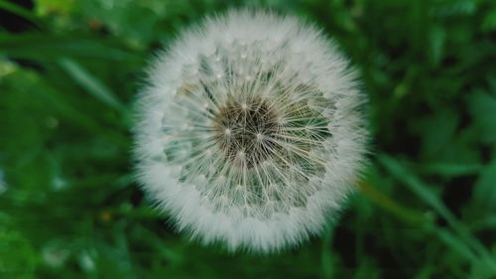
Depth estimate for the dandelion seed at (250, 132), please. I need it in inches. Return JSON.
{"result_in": 7.4}
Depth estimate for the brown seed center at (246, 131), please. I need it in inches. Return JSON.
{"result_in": 7.4}
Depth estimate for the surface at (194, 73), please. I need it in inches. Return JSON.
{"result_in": 7.6}
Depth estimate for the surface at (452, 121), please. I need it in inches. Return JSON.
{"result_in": 10.7}
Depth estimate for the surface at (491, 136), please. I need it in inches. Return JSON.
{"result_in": 10.4}
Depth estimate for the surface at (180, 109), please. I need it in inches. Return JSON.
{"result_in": 7.6}
